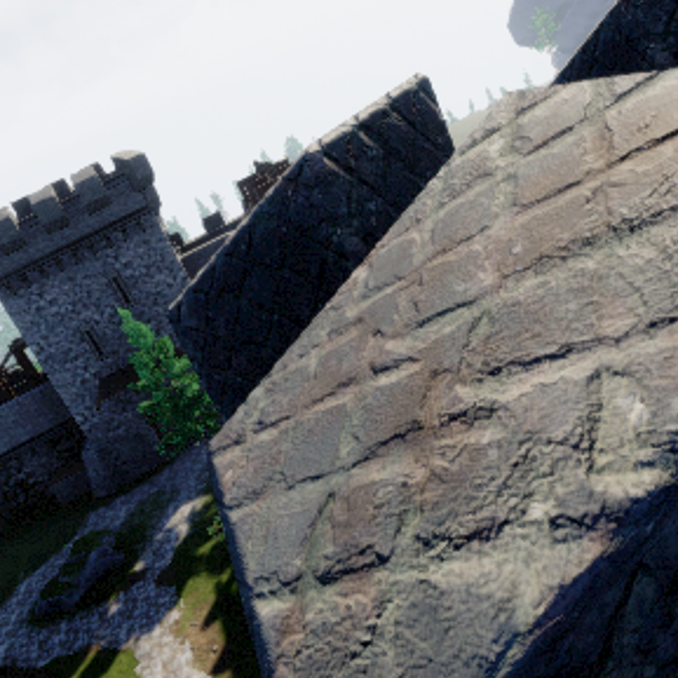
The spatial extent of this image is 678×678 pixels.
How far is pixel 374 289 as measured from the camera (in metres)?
1.89

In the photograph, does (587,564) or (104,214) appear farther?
(104,214)

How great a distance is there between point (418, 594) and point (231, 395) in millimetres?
2926

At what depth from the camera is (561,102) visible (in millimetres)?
1751

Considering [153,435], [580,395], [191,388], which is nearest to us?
[580,395]

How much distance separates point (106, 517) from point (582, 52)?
139ft

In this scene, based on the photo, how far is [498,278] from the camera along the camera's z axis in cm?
145

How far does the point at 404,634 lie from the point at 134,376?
45.3 m

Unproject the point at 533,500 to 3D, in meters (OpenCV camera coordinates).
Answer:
(0.26, 0.21, 0.99)

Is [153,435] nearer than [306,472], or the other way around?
[306,472]

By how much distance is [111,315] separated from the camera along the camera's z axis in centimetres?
4384

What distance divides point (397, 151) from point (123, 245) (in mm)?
41749

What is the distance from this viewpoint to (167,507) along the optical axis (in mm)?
40213

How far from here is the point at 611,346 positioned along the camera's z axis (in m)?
1.07

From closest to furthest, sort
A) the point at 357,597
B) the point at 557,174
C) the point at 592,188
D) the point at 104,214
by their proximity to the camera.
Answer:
the point at 357,597 → the point at 592,188 → the point at 557,174 → the point at 104,214

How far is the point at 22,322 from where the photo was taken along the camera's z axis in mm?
42590

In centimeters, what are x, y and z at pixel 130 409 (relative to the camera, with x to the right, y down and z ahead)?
(-1270, 429, 4545)

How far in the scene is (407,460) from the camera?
4.21ft

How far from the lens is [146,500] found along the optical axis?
42141 mm

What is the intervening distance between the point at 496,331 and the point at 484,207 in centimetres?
47

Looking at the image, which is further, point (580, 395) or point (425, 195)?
point (425, 195)

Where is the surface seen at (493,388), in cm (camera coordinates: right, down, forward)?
(25, 8, 123)

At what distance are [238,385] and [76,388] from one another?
43.2 m
